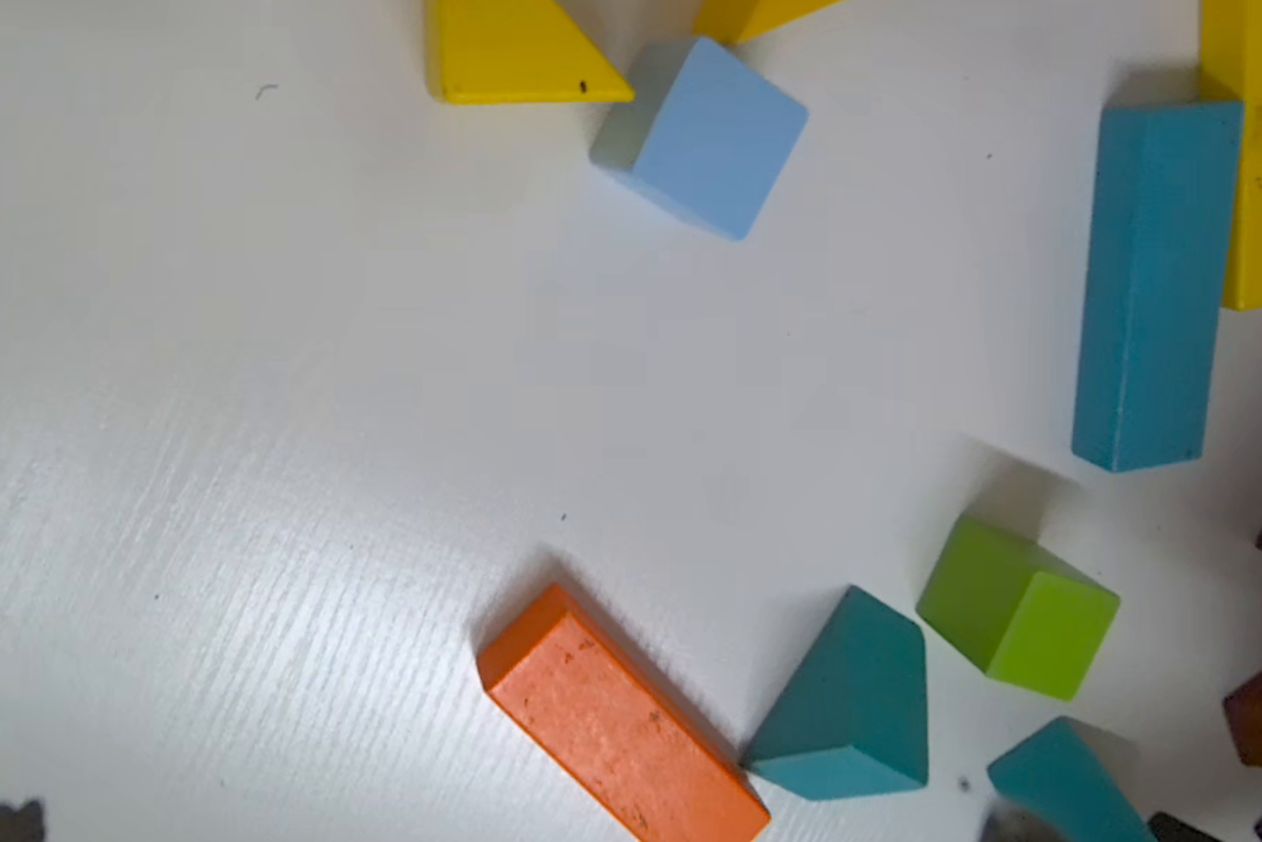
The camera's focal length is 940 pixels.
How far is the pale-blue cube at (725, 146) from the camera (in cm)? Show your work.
Real span ≈ 3.3 cm
Edges: (638, 96), (778, 176)
Span in pixels = sqrt((778 - 638)^2 + (176 - 96)^2) = 161 px
Depth = focal length * real span / span in pixels = 940 * 3.3 / 161 = 19.3 cm
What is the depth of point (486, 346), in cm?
22.2
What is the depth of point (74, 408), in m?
0.21
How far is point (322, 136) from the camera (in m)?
0.20
